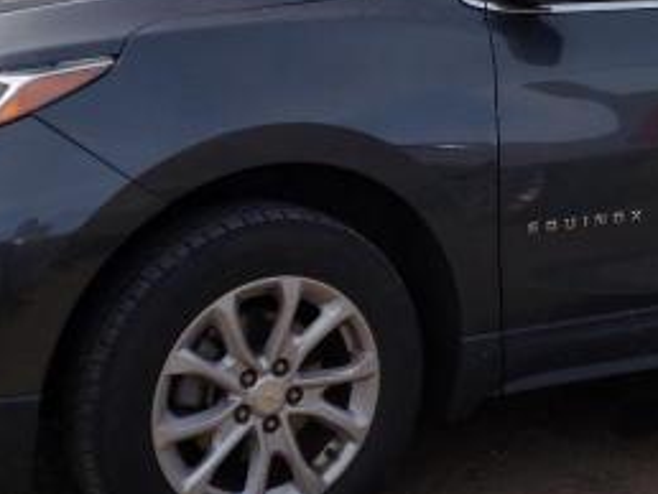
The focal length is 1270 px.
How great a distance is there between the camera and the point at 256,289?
8.61 ft

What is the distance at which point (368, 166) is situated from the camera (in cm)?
268

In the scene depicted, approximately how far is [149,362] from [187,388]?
0.14m

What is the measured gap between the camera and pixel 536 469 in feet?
11.0

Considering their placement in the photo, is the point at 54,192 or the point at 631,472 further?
the point at 631,472

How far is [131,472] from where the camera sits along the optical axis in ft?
8.42

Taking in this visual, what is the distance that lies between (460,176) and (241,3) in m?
0.61

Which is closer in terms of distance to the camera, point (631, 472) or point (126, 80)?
point (126, 80)

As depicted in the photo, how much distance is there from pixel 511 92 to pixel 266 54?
0.59 meters

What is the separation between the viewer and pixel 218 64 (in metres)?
2.55

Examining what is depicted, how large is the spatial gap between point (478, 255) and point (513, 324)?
0.70 ft

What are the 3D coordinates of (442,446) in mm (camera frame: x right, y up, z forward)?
(312, -542, 3508)

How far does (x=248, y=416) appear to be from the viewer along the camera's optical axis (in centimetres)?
269

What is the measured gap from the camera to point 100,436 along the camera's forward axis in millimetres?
2529

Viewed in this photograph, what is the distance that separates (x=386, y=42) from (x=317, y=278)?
1.75 feet

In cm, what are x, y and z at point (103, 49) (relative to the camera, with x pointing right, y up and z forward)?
(-44, 39, 250)

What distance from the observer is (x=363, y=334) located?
2.76 meters

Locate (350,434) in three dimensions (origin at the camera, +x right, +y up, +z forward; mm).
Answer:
(49, -402, 2792)

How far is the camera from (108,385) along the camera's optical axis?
2512 mm

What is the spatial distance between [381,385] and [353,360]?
3.3 inches
